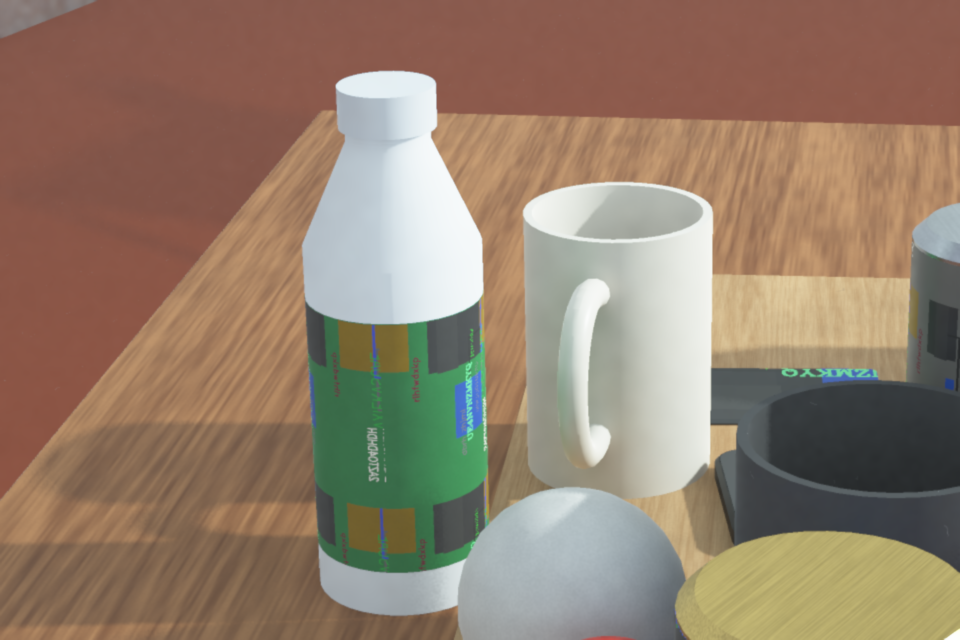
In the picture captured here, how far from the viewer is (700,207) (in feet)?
2.718

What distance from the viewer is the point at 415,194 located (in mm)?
713

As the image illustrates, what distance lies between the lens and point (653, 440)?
82.1 centimetres

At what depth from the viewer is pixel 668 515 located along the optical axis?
2.672 feet

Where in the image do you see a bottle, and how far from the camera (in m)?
(395, 358), 0.720 m

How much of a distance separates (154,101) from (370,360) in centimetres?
309.5

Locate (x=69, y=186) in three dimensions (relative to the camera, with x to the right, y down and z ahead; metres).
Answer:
(-0.579, -0.188, 3.359)

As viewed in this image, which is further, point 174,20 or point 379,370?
point 174,20

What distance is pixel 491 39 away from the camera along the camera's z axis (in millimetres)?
4069

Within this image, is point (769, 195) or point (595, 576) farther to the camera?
point (769, 195)

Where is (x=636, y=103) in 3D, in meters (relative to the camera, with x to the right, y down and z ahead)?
(0.242, -0.335, 3.681)

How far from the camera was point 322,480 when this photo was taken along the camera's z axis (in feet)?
2.463

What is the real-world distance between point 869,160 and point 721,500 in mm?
407

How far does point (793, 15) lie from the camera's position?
164.31 inches

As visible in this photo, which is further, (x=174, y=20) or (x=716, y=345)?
(x=174, y=20)

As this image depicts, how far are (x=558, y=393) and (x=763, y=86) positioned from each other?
9.937 feet

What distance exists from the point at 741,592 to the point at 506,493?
33.6cm

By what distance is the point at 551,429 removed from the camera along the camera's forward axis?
2.722 feet
